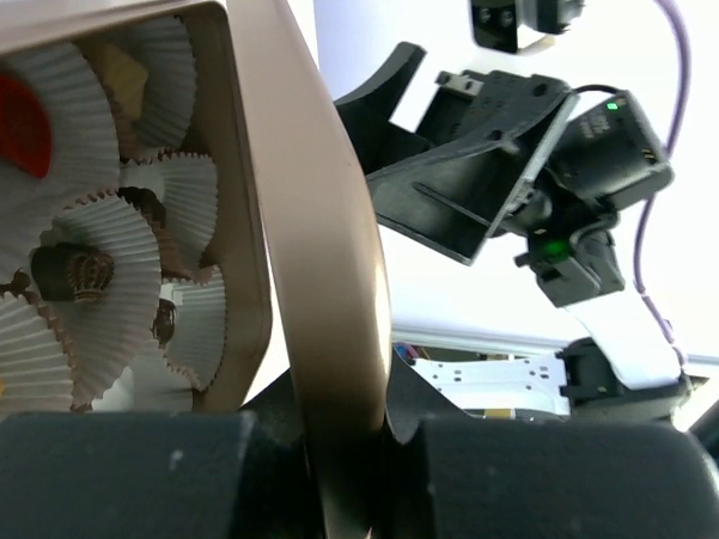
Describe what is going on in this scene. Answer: Two black gripper jaws at the bottom are at the rim of a shiny pinkish-brown container, which holds pleated white paper cups with small dark, red and yellow items in and among them. To the right is another robot arm with a black gripper, a small green light and a purple cable, against a pale background.
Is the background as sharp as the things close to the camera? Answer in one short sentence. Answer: No, the background on the right looks softer and blurrier than the paper cups on the left.
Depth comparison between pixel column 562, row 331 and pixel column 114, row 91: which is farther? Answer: pixel column 562, row 331
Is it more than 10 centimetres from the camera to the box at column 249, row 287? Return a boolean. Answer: true
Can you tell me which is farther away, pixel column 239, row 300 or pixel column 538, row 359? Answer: pixel column 538, row 359
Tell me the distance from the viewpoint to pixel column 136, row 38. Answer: around 19.5 centimetres
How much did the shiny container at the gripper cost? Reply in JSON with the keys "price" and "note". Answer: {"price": null, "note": "The price can't be told from the photo."}
